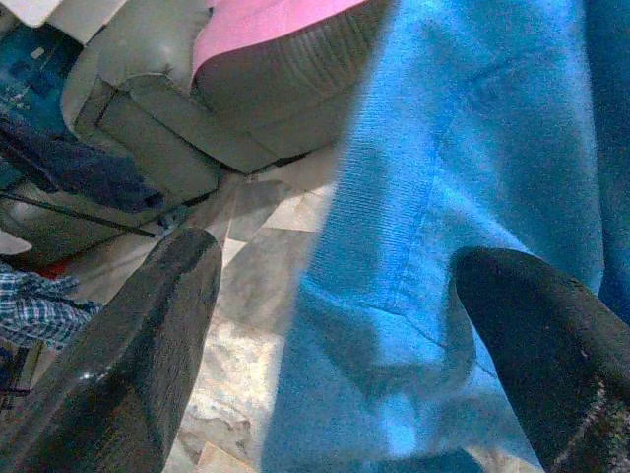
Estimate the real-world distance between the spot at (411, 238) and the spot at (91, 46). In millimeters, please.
1204 millimeters
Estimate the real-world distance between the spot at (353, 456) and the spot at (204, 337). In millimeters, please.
52 millimeters
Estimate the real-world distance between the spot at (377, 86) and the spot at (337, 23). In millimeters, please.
882 millimeters
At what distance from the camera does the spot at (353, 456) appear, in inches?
4.2 inches
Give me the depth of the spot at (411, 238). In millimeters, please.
103 millimeters
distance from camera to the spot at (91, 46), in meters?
1.023 meters
